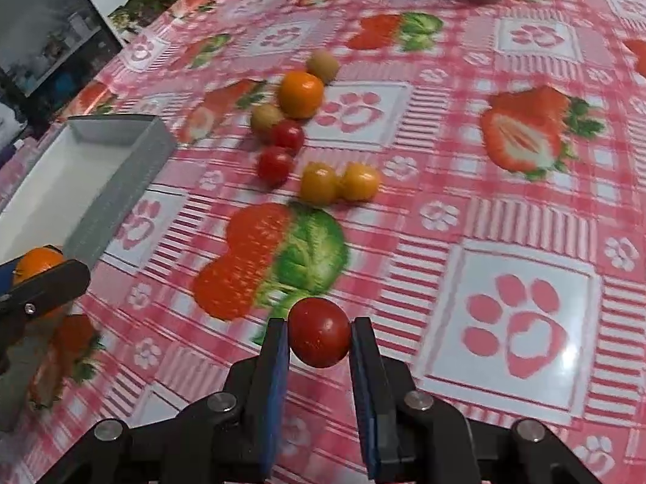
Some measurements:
distance camera the orange located at (300, 91)
Use centimeters. Use a full sentence.
From the viewpoint of this photo, the orange located at (300, 91) is 24.0 cm away.
distance camera the yellow tomato located at (320, 184)
Use centimeters. Use a full sentence.
From the viewpoint of this photo, the yellow tomato located at (320, 184) is 19.9 cm away.
distance camera the red tomato located at (320, 332)
Use centimeters. Use a full sentence.
From the viewpoint of this photo, the red tomato located at (320, 332) is 10.8 cm away.
Does a 5 cm opening suffice to grasp the yellow tomato located at (320, 184) across its width? True or false?
true
